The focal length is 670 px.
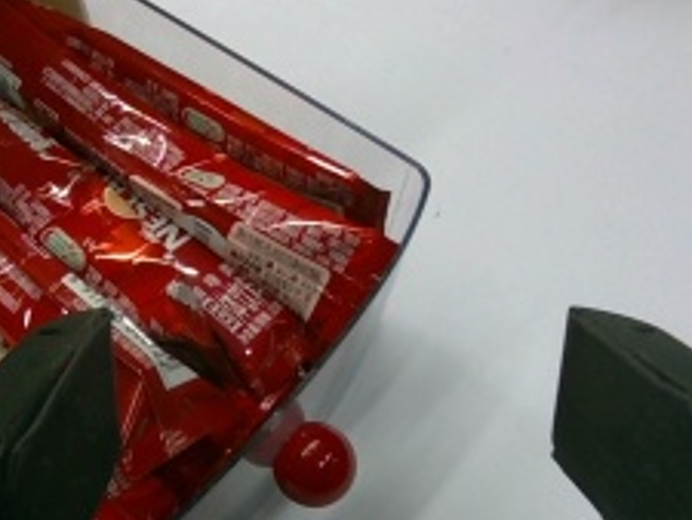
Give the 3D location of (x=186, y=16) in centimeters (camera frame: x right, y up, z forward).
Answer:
(-7.6, 11.4, 31.6)

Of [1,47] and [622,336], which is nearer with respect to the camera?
[622,336]

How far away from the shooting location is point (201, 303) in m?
0.139

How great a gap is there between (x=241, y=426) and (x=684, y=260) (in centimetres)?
15.4

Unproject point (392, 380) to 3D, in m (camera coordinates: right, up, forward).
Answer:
(0.012, -0.033, 0.186)

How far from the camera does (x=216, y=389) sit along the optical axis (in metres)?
0.128

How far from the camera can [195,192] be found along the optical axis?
15.4cm

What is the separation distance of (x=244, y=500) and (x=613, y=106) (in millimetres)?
202

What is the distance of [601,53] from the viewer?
287mm

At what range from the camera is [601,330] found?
3.55 inches

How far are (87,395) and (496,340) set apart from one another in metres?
0.138

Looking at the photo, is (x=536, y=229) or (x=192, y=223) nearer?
(x=192, y=223)

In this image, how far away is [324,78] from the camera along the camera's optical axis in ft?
0.917

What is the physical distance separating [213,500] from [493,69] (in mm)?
216

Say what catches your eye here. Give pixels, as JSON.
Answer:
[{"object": "clear smooth plastic drawer", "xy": [395, 189]}]

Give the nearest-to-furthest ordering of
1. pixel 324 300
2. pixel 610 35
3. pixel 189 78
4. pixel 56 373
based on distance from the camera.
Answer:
1. pixel 56 373
2. pixel 324 300
3. pixel 189 78
4. pixel 610 35

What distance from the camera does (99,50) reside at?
0.175 meters

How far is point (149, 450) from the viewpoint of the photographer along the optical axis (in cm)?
11.7
